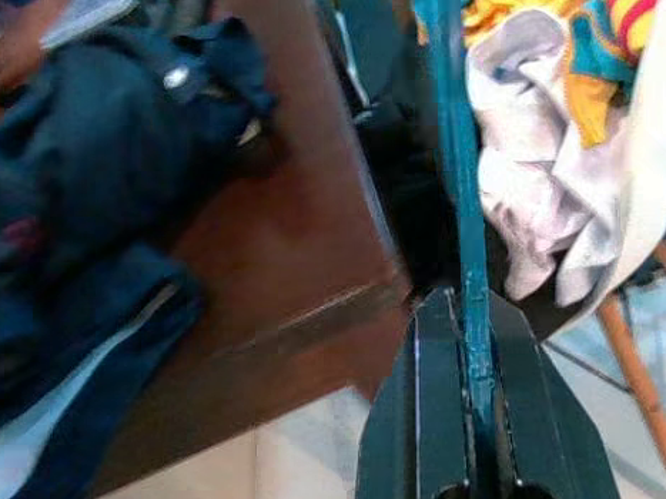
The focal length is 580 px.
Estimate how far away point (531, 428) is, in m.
0.07
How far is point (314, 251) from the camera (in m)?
0.28
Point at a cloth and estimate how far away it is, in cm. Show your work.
Position in the image: (549, 190)
Edge pixels: (533, 8), (569, 303)
Size in pixels = √((569 - 533)² + (303 - 8)²) = 297 px
Actual size ≈ 23.1 cm
Depth = focal length · actual size / size in pixels = 580 · 23.1 / 297 = 45.1 cm
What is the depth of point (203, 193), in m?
0.36
